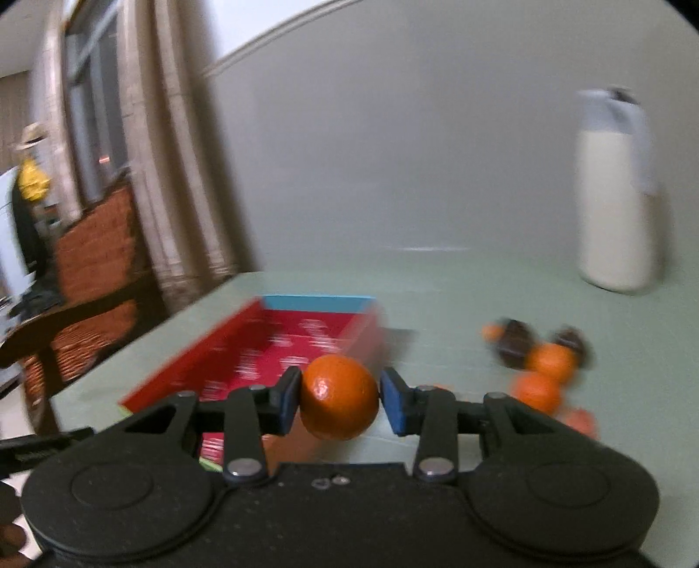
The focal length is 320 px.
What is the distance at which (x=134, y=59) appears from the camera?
53.4 cm

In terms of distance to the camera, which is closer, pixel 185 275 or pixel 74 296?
pixel 185 275

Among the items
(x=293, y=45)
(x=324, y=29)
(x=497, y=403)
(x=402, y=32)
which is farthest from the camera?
(x=293, y=45)

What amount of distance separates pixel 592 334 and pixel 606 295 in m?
0.105

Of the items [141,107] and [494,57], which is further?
[141,107]

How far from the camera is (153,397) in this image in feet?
0.899

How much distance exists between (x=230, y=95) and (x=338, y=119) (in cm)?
31.1

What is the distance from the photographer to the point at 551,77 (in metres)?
0.332

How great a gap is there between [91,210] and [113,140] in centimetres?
40.5

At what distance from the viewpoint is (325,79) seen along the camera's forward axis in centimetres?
52.0

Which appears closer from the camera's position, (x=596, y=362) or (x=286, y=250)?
(x=596, y=362)

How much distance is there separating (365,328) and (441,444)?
0.810 feet

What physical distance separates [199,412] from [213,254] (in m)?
0.751

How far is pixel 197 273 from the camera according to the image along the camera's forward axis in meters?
0.770

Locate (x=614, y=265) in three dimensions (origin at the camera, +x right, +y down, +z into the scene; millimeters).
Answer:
(351, -40, 305)

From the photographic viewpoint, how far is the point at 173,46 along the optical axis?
1.833 ft

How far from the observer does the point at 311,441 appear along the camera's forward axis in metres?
0.234

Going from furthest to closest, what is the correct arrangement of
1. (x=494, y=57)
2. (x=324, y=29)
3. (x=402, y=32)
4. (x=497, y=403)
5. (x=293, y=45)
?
(x=293, y=45) → (x=324, y=29) → (x=402, y=32) → (x=494, y=57) → (x=497, y=403)

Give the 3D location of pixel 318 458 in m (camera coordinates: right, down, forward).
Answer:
(-0.017, 0.125, 0.231)

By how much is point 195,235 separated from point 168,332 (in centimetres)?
32.8

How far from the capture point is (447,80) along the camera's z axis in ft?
1.384

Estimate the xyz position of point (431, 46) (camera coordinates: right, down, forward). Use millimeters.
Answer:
(151, -414, 404)

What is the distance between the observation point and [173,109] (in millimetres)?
622
